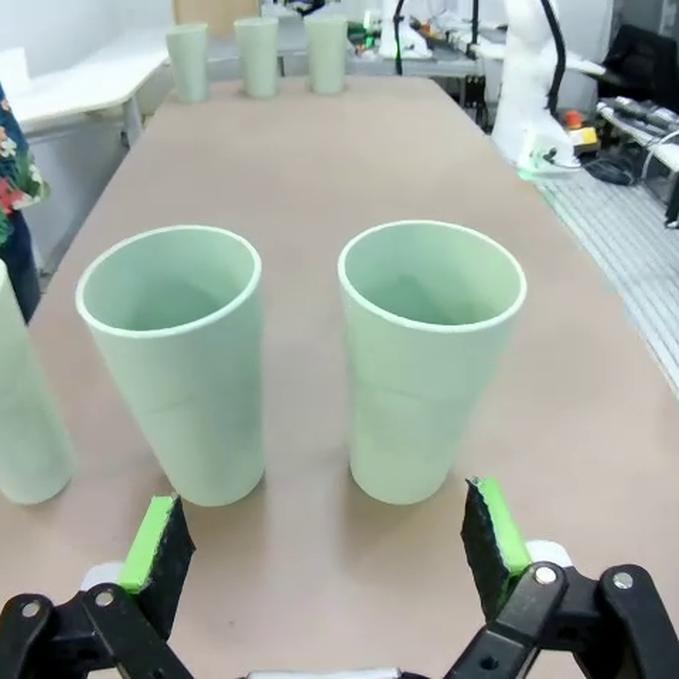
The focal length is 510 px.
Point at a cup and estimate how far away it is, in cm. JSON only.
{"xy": [433, 293], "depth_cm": 28.1}
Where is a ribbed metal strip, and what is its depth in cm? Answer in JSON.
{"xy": [644, 258], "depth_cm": 75.3}
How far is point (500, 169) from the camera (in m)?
0.681
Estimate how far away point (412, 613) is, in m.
0.263
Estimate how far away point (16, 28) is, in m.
1.695
